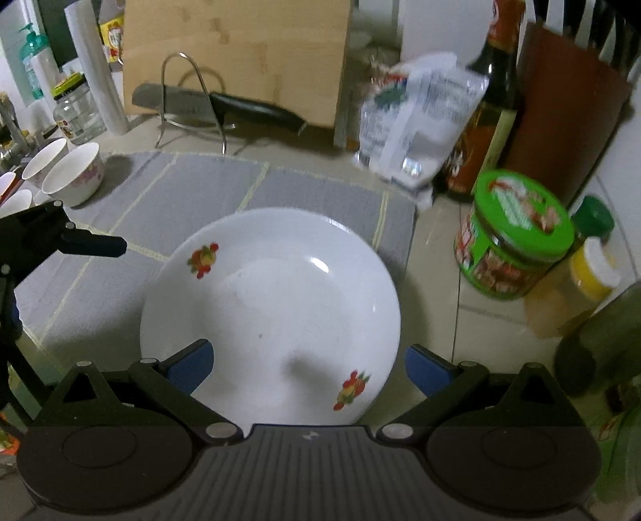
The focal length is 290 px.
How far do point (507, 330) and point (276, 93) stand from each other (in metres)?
0.34

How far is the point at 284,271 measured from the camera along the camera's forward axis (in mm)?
244

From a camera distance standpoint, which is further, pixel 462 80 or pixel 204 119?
pixel 204 119

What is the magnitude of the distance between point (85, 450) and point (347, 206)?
0.29m

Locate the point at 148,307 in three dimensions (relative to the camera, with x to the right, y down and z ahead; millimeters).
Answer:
(-121, 26, 199)

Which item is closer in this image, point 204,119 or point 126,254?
point 126,254

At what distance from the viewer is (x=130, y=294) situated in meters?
0.25

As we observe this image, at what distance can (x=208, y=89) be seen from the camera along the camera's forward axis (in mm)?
310

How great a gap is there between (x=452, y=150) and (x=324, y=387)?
25.0 centimetres

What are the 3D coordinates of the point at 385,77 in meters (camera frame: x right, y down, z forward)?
(0.086, -0.223, 0.280)

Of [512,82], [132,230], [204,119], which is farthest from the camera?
[204,119]

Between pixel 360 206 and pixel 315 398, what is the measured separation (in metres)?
0.20

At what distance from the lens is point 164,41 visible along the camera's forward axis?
0.914ft

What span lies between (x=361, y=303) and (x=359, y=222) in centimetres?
10.4

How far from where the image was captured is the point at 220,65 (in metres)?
0.29

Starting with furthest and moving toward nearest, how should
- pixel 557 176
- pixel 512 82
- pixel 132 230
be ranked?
pixel 132 230 → pixel 557 176 → pixel 512 82

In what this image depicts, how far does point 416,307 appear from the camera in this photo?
237mm

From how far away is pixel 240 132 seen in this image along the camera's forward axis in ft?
1.29

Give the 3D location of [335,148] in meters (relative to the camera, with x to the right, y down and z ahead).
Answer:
(0.033, -0.161, 0.361)

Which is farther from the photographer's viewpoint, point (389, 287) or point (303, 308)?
point (303, 308)

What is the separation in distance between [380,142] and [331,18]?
0.15 m

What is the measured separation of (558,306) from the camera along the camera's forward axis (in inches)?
7.47

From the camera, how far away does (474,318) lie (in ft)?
0.75
